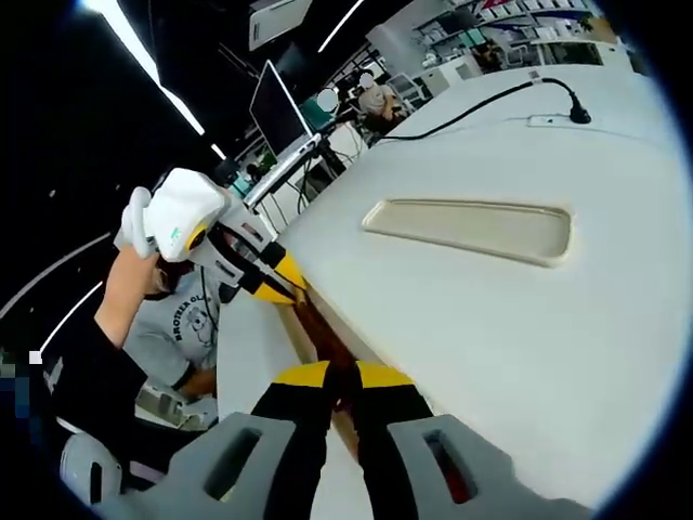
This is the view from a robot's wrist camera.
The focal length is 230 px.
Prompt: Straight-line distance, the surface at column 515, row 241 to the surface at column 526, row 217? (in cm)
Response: Straight line: 2.5 cm.

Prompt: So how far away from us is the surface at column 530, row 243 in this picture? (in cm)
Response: 11.2 cm from the camera.

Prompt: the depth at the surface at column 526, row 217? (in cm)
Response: The surface at column 526, row 217 sits about 12.5 cm away.

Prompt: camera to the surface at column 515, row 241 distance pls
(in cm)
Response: About 12.2 cm.

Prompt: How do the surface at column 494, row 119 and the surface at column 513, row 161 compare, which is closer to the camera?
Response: Closer: the surface at column 513, row 161

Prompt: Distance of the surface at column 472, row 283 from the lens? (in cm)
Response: Depth: 12.9 cm.

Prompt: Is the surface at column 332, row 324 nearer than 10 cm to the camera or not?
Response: no

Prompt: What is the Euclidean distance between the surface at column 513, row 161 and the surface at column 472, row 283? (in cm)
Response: Just about 15.0 cm.

